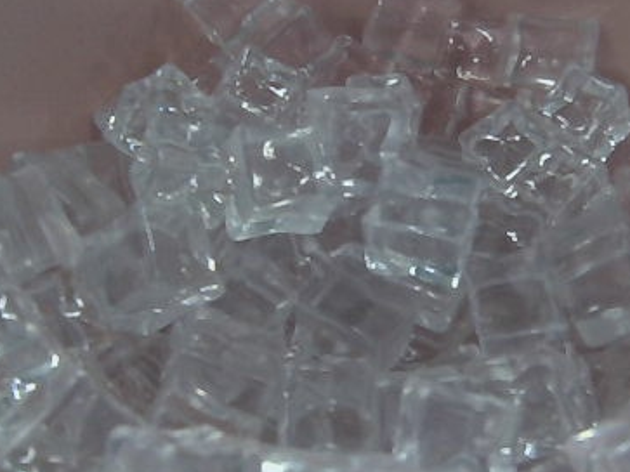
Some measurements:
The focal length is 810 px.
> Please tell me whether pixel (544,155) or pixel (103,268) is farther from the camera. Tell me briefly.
Pixel (544,155) is the more distant one.
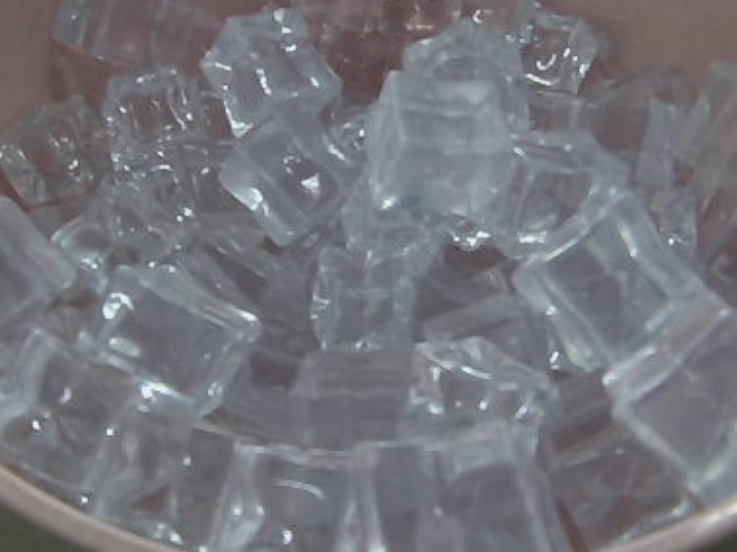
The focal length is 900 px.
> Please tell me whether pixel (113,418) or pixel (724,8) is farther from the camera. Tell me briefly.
Pixel (724,8) is the more distant one.
